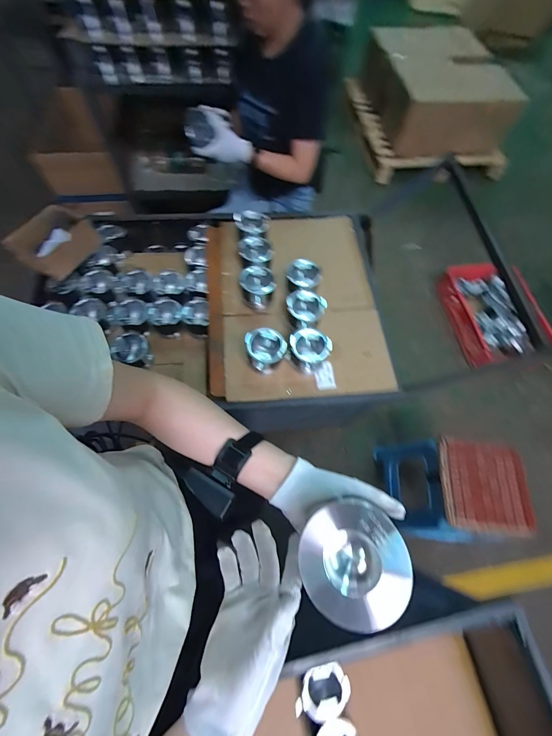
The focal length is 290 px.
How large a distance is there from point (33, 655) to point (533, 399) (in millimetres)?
1947

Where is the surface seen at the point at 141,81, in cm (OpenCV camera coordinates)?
(-52.3, -111.5, 114.4)

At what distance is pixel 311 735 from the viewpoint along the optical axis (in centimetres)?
63.6

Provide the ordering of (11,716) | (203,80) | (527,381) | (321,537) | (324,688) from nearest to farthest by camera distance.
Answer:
(11,716) → (321,537) → (324,688) → (203,80) → (527,381)

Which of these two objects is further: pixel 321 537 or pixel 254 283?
pixel 254 283

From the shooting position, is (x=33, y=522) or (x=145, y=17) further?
(x=145, y=17)

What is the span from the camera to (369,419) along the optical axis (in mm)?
1440

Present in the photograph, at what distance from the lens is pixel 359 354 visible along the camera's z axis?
0.867 m

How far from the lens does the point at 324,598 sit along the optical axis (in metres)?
0.259

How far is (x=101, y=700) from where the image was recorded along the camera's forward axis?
0.189 metres

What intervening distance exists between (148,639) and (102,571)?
0.108 meters

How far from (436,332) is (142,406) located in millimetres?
1459

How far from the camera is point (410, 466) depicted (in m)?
1.383

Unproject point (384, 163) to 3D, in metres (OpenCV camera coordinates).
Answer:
(0.777, -1.466, 2.101)

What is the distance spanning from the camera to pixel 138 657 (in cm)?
23.5

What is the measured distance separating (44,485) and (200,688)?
240mm

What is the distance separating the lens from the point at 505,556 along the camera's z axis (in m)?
1.262

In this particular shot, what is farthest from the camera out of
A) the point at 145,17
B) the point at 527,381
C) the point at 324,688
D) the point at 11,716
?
the point at 527,381

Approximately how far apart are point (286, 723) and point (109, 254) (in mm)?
1353

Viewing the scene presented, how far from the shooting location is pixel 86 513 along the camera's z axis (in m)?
0.197

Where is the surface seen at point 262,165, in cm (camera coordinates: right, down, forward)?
(-4.7, -69.2, 100.1)

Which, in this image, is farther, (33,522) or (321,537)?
(321,537)

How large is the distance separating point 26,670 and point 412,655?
3.446ft
